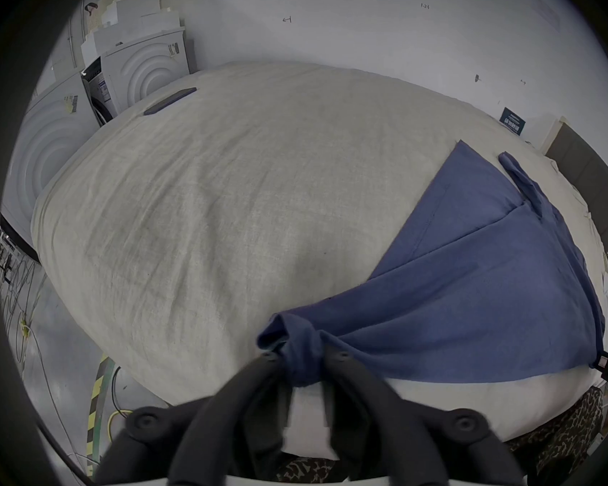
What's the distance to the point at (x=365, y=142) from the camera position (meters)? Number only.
0.235

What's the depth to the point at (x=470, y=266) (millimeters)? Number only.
144

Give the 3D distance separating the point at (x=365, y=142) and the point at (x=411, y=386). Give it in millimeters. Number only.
264

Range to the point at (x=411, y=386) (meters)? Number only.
0.106

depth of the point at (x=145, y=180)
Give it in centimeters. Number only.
20.0

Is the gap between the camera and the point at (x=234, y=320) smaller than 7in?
yes

